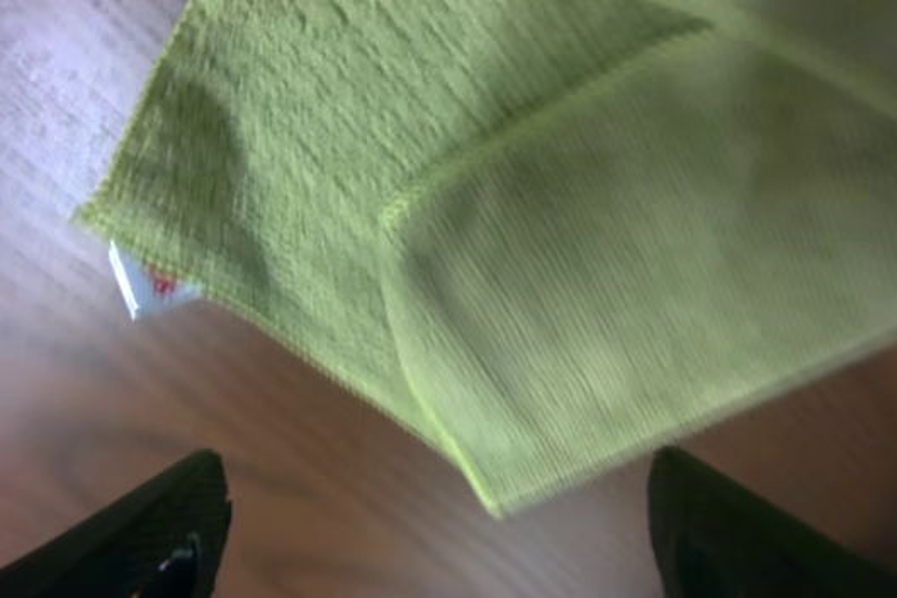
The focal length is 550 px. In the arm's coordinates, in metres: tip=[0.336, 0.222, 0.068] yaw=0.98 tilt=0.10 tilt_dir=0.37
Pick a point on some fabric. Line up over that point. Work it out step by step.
Fabric: at (580, 206)
Going straight down, the gripper lands at: (409, 292)
Gap right in the picture: about 0.046 m
Gap up in the picture: about 0.025 m
Picture right, in the arm's axes = (cos(yaw), sin(yaw)) = (cos(0.98), sin(0.98)) = (0.557, 0.830)
Picture up, in the arm's axes = (-sin(yaw), cos(yaw)) = (-0.830, 0.557)
Move = gap right * picture right + gap up * picture up = 0.046 * (0.557, 0.830) + 0.025 * (-0.830, 0.557) = (0.005, 0.052) m
Target = tip + move = (0.336, 0.222) + (0.005, 0.052) = (0.341, 0.274) m
Length of the move = sqrt(0.005^2 + 0.052^2) = 0.052 m
Lined up already (within 0.02 m)? 0.052 >= 0.02, so no
